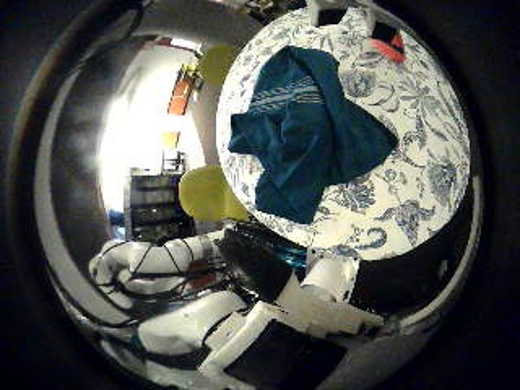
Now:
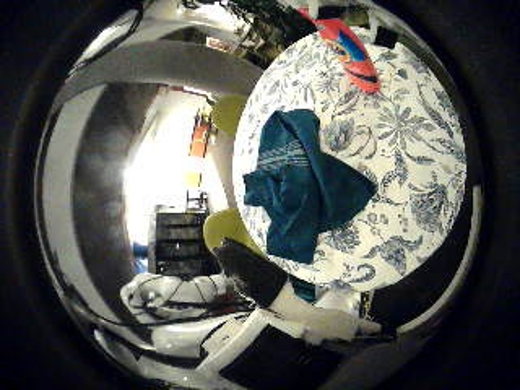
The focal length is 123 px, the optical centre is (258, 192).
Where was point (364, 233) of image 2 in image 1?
[380, 190]
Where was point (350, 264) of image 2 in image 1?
[359, 226]
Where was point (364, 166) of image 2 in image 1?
[386, 118]
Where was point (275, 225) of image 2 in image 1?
[268, 175]
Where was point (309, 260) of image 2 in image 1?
[308, 220]
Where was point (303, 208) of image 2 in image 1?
[308, 155]
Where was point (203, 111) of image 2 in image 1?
[189, 65]
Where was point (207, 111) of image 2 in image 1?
[192, 65]
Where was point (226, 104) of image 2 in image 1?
[217, 54]
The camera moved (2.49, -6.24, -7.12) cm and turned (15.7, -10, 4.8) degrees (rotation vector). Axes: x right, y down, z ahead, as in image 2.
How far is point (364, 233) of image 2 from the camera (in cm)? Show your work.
Same point in image 1: (380, 190)
Lens distortion: too large to triangulate
Estimated depth ≈ 18.0 cm
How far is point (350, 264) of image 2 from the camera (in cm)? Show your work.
Same point in image 1: (359, 226)
Lens distortion: too large to triangulate
Estimated depth ≈ 19.1 cm
